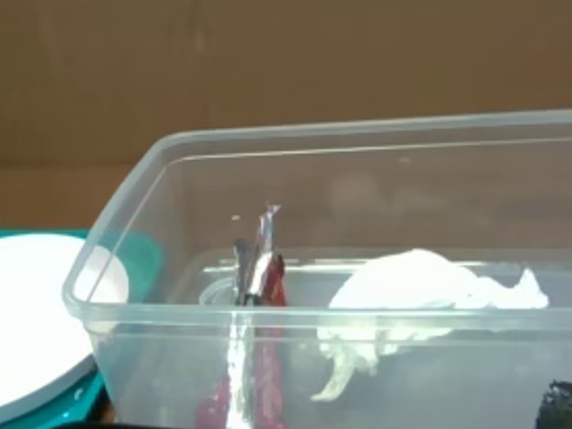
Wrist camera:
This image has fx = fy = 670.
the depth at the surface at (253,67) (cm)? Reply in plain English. From where the picture was taken, the surface at (253,67) is about 60.4 cm away.
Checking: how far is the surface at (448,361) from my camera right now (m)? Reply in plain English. The distance between the lens and the surface at (448,361) is 0.273 m.
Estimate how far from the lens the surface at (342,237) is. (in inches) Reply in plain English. In this image, the depth of the surface at (342,237) is roughly 17.7 in.
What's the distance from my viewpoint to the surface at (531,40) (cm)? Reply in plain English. The depth of the surface at (531,40) is 56.9 cm.
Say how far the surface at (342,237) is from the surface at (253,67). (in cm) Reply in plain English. The distance of the surface at (342,237) from the surface at (253,67) is about 22.3 cm.
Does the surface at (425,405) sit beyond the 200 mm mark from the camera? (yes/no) yes
